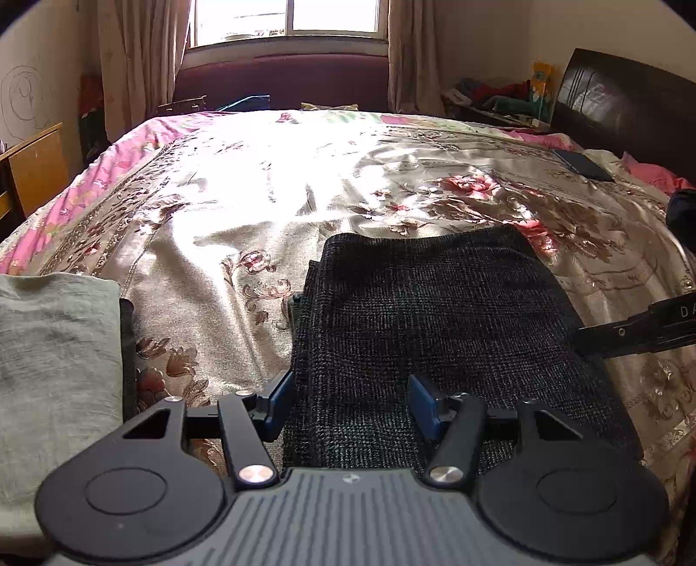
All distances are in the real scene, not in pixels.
Prompt: Next, the distance between the point at 242,468 and the point at 538,447. Roughly is fine.
Response: 7 centimetres

Prompt: Find the distance between the point at 182,69 and the camera. Roughly is fine.
Response: 151 centimetres

Prompt: What's the front-to-back distance from the point at 242,468 to the point at 385,441, relative to the camera? Roughly is fine.
Response: 8 centimetres

Prompt: So which is further, the point at 538,447 or the point at 510,331?
Response: The point at 510,331

